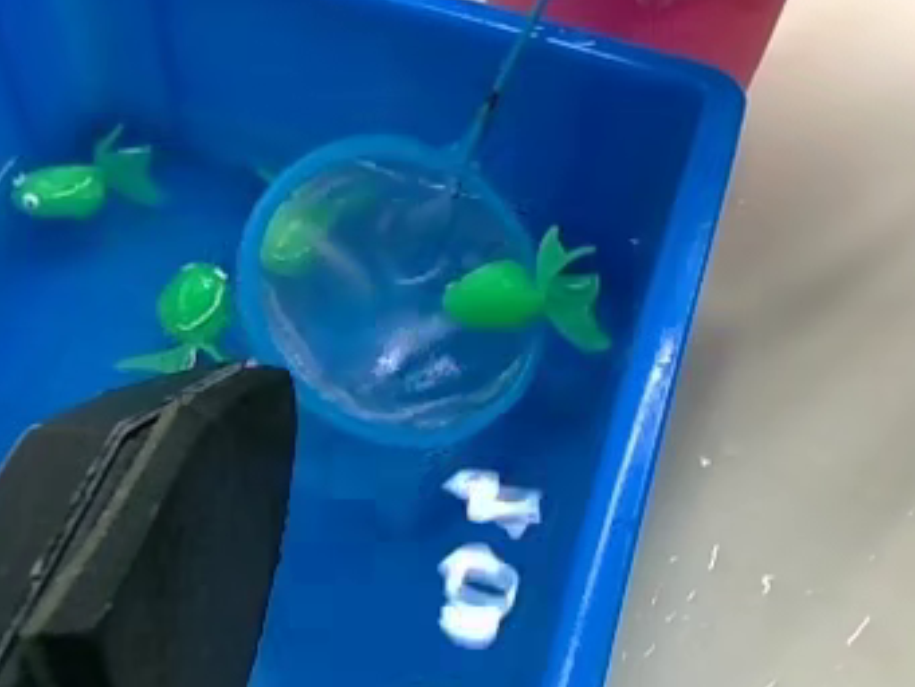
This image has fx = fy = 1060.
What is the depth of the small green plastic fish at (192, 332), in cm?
26.1
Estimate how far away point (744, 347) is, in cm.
32.1
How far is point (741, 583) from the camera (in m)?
0.28
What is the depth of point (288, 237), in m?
0.24
